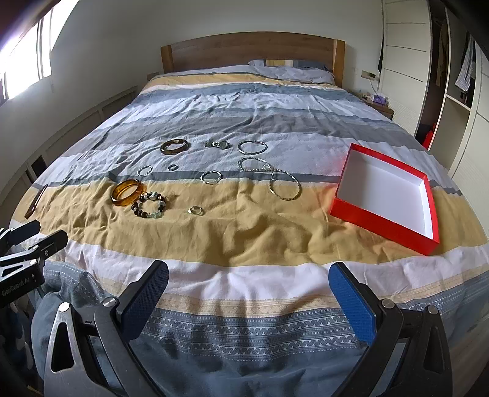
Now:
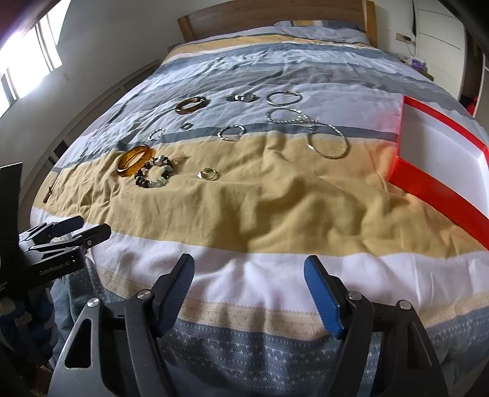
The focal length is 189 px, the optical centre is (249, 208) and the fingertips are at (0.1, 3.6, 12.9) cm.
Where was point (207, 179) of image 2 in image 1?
[195, 214]
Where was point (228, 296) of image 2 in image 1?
[220, 294]
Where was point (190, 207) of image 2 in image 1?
[186, 234]
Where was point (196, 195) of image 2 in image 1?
[190, 226]
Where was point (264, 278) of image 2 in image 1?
[243, 281]
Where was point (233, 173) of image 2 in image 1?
[215, 210]
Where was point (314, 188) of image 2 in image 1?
[273, 222]
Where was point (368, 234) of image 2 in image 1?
[313, 251]
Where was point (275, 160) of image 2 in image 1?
[246, 202]
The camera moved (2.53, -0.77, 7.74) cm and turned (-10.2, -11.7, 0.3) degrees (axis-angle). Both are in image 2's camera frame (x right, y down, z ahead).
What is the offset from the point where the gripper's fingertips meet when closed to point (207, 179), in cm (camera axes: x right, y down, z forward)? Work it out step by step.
In image 1: (195, 214)
Lens distortion: small
Without the rotation = (195, 214) rotated by (10.2, 11.7, -0.3) degrees = (235, 181)
Parallax in x = 235 - 207 = 28 px
Pixels from centre = 235 - 249 = -14 px
Depth = (focal length × move right - pixels from centre × move ahead) / parallax = (189 × 2.53 - (-14) × 7.74) / 28 = (478.17 - (-108.36)) / 28 = 586.53 / 28 = 20.9 cm
Right of the camera ≈ -4.8 cm
Down from the camera ≈ -3.3 cm
From the fingertips = (right, down, depth) - fingertips = (-4.8, -3.3, 20.9) - (0.1, 3.6, 12.9) = (-4.9, -6.9, 8.0) cm
Between the fingers? no
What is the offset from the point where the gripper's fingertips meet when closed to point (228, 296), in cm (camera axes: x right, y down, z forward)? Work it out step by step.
In image 1: (220, 294)
Lens distortion: too large to triangulate
Depth by eye ≈ 13.6 cm
Right of the camera ≈ -1.6 cm
Down from the camera ≈ 7.0 cm
From the fingertips = (right, down, depth) - fingertips = (-1.6, 7.0, 13.6) - (0.1, 3.6, 12.9) = (-1.7, 3.4, 0.7) cm
Between the fingers? no
